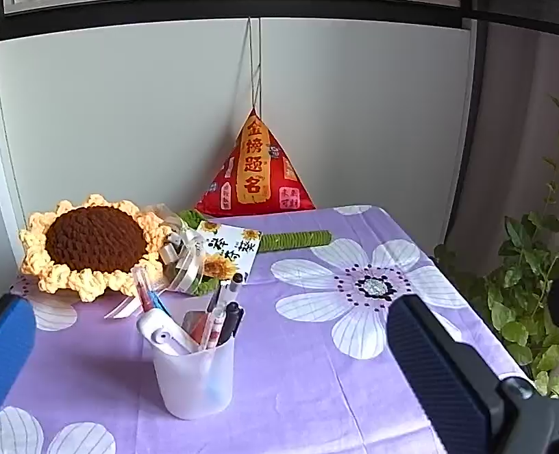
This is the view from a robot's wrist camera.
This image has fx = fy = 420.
> Do you think point (464, 424) or point (283, 398) is closer to the camera?
point (464, 424)
> Can you tell how far point (75, 240) is from the camera? No need to be exact. Say it as you would aloud.
forty-seven centimetres
> please estimate depth for point (114, 314)
No need to be exact. Say it as you would aloud.
forty-five centimetres
> Quick one: depth of point (498, 321)? No need to be exact. Say it as you would aloud.
sixty-two centimetres
> distance from camera to point (161, 209)? No need to be exact. Say it as you would aloud.
fifty-five centimetres
> Estimate how far from the lens point (329, 408) is. No need to be exact. Say it as you would aloud.
thirty-eight centimetres
> dist point (498, 321) to point (464, 424)? No need to be exact. Say it as you would aloud.
sixty-five centimetres
